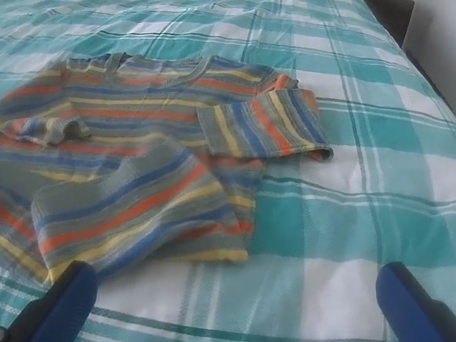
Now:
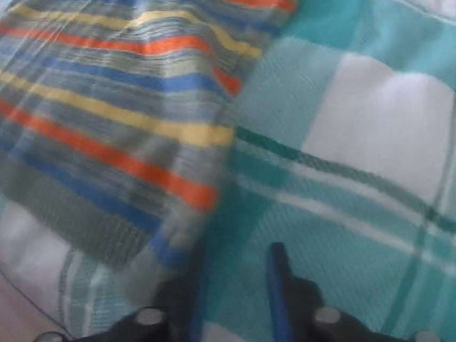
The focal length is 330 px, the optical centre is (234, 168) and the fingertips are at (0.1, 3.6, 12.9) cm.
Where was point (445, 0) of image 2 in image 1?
[351, 177]
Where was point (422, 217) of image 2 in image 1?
out of view
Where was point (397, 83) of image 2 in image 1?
[342, 272]
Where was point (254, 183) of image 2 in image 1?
out of view
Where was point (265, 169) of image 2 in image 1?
out of view
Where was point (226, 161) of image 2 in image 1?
out of view
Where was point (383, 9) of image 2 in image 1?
[316, 210]
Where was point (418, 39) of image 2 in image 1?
[345, 228]
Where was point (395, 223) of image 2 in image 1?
out of view
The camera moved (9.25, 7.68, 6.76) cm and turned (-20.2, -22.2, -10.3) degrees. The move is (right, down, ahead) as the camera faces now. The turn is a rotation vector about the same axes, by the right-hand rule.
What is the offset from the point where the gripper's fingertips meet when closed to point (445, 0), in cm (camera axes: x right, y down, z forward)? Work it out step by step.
In image 1: (351, 177)
Lens distortion: too large to triangulate
Estimated depth ≈ 20.8 cm
Right of the camera ≈ 17.7 cm
Down from the camera ≈ -14.2 cm
Offset = (right, down, depth) - fingertips = (17.7, -14.2, 20.8) - (0.1, 3.6, 12.9) = (17.6, -17.8, 7.9) cm
Would closing now pinch that exact spot? no
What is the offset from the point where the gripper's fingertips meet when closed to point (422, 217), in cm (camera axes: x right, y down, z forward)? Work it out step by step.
In image 1: out of view, so can't triangulate
Estimated depth ≈ 14.3 cm
Right of the camera ≈ 9.3 cm
Down from the camera ≈ 2.4 cm
Offset = (right, down, depth) - fingertips = (9.3, 2.4, 14.3) - (0.1, 3.6, 12.9) = (9.2, -1.2, 1.4) cm
Would closing now pinch that exact spot? no
